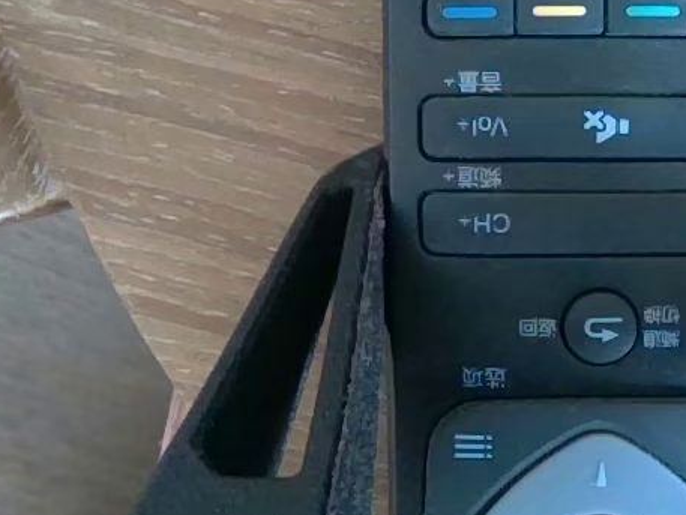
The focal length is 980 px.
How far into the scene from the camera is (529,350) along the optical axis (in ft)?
0.368

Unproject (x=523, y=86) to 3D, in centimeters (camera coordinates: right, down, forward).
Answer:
(2.1, -2.0, 11.1)

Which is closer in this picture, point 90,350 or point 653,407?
point 653,407

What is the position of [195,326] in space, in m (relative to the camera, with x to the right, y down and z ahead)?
(-0.020, 0.010, 0.145)

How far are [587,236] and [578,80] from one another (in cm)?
1.8

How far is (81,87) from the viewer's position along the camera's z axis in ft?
0.468

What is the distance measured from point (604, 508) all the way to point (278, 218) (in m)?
0.061

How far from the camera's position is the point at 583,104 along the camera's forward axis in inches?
4.30

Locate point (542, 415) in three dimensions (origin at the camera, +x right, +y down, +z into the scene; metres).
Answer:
(0.023, 0.018, 0.110)

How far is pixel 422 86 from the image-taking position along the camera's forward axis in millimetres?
113

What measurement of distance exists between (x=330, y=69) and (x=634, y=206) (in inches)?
1.98

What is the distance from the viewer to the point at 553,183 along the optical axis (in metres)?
0.111

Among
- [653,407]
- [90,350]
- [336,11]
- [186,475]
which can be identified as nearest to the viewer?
[186,475]

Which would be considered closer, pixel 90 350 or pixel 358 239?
pixel 358 239

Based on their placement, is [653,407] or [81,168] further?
[81,168]

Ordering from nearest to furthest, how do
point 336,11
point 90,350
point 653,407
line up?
point 653,407, point 336,11, point 90,350

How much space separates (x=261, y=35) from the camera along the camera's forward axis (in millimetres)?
139

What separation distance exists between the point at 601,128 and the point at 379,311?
33 mm

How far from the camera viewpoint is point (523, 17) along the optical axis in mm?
110

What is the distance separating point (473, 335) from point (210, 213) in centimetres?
4.7

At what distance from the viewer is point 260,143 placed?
141 millimetres

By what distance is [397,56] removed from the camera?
114mm

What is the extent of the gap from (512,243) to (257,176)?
4.4cm
